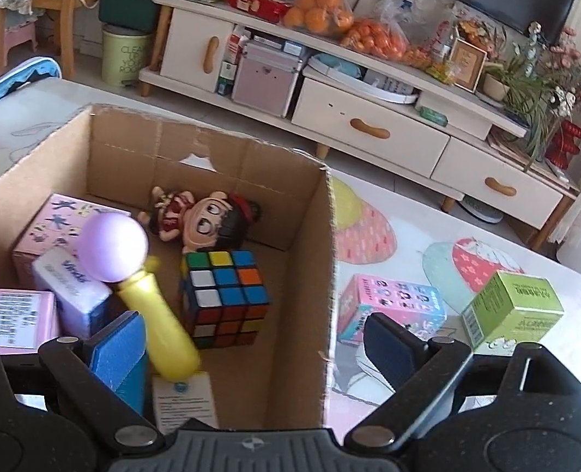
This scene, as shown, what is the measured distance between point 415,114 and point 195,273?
119.3 centimetres

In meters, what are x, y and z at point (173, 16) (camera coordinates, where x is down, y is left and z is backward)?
(-0.768, 0.398, -1.225)

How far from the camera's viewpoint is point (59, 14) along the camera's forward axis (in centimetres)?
113.8

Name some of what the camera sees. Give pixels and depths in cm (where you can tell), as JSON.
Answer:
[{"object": "doll", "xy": [206, 216], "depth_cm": 30.1}, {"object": "pastel cartoon cover", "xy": [416, 235], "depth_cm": 47.0}, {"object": "cardboard box", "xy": [307, 256]}, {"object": "TV cabinet", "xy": [362, 104], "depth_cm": 126.4}, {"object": "green carton", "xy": [514, 311], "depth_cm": 31.0}, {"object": "pink-and-blue carton", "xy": [389, 306]}]

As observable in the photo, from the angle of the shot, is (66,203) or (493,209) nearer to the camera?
(66,203)

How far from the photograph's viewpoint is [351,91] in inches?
49.36

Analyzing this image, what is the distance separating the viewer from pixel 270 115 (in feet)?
4.415

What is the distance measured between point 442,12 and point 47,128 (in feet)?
4.583

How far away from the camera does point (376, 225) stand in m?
0.461

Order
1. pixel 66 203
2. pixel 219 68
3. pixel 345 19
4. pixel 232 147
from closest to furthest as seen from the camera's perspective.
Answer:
pixel 66 203 < pixel 232 147 < pixel 345 19 < pixel 219 68

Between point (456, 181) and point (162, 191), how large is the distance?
124.1 centimetres

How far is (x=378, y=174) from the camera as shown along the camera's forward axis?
1465 mm

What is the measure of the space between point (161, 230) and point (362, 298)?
0.165 meters

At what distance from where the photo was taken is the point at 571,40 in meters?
1.168

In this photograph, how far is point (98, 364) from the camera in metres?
0.097

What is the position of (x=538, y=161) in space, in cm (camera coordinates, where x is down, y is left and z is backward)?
(-27.3, -95.2, -132.0)

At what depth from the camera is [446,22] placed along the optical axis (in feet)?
3.569

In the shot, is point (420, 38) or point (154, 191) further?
point (420, 38)
